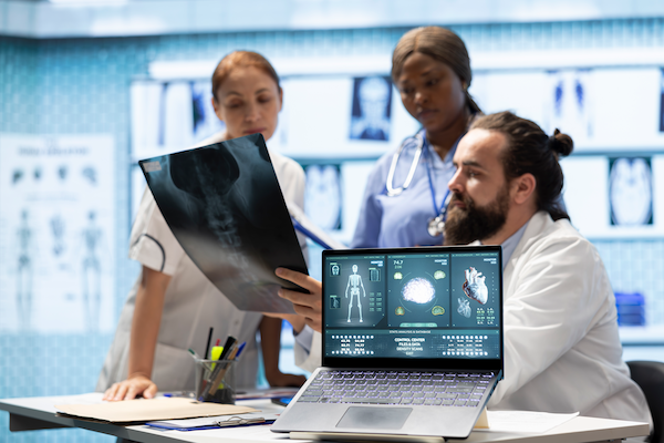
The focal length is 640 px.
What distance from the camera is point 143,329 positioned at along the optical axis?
169 cm

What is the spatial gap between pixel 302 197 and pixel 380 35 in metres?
1.48

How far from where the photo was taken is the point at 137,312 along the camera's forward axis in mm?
1698

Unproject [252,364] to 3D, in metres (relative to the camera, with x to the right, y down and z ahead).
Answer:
(-0.24, 0.44, 1.96)

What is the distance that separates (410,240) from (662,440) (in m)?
0.89

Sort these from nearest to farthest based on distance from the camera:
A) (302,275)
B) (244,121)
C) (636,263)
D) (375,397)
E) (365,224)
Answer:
1. (375,397)
2. (302,275)
3. (244,121)
4. (365,224)
5. (636,263)

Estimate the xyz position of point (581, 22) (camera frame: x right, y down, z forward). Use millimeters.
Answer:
(1194, -951, 3039)

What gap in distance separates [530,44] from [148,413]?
2572 millimetres

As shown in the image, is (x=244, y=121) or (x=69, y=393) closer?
(x=244, y=121)

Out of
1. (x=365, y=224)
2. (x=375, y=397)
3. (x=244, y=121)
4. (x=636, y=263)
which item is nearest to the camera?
(x=375, y=397)

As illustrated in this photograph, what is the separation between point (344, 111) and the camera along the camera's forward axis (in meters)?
3.15

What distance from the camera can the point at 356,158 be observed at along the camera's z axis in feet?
10.3

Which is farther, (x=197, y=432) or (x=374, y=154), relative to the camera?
(x=374, y=154)

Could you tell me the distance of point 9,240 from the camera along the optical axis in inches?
125

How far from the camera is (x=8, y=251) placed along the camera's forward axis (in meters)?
3.16

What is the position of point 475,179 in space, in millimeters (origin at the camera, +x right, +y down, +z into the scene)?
(387, -112, 1713)

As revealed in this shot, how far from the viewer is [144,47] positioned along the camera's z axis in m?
3.26

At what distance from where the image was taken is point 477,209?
67.2 inches

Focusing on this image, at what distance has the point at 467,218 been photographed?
1.71 metres

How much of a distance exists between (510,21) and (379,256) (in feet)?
7.53

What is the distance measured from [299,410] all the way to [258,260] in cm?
39

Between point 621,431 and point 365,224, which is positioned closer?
point 621,431

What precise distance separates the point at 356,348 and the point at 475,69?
2.27 meters
